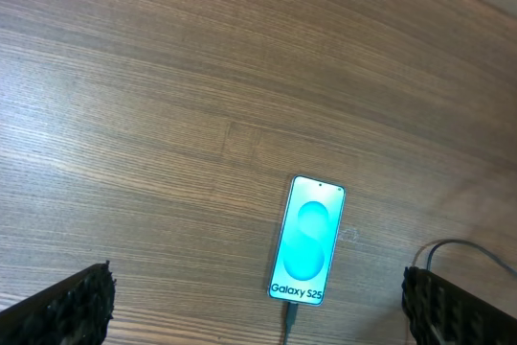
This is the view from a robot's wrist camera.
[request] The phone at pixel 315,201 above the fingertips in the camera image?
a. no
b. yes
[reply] b
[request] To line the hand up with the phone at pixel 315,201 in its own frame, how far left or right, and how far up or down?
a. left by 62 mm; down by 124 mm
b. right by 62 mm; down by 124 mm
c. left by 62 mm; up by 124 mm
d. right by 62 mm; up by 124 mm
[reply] b
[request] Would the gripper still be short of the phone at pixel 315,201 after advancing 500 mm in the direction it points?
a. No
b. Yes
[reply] a
